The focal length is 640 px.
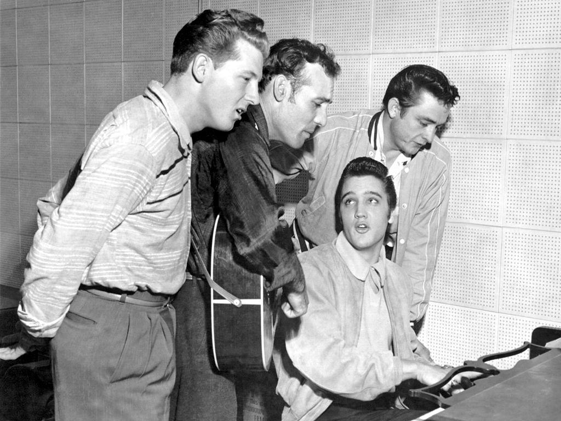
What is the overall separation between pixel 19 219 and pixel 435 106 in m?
4.02

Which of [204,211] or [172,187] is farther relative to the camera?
[204,211]

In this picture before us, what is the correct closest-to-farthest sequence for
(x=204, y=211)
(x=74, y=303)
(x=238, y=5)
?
(x=74, y=303)
(x=204, y=211)
(x=238, y=5)

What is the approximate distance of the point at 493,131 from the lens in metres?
3.52

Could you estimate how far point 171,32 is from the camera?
4.69m

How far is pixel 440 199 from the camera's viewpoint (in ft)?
11.7

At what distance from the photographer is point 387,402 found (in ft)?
9.46

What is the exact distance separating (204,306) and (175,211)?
0.77 m

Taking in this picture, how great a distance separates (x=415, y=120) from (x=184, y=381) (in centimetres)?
172

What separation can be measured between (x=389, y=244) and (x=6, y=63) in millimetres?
4088

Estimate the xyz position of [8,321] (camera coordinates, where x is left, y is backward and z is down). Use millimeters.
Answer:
(2117, -4965, 863)

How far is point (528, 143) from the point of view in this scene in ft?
11.2

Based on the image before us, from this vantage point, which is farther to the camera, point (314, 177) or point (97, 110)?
point (97, 110)

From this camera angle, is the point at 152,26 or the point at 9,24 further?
the point at 9,24

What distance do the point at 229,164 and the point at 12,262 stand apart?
13.5 ft

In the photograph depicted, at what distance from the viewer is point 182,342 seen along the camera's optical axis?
8.89 ft

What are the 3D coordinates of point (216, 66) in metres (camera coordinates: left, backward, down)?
(0.21, -2.07, -0.47)

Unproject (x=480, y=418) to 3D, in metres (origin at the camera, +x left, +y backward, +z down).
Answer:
(-0.49, -1.55, 0.50)

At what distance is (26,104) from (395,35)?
11.5ft

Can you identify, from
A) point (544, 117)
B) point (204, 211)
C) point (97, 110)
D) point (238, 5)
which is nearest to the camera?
point (204, 211)

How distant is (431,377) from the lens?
245 cm

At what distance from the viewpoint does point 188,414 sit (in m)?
2.72

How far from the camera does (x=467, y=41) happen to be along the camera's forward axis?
11.6 feet
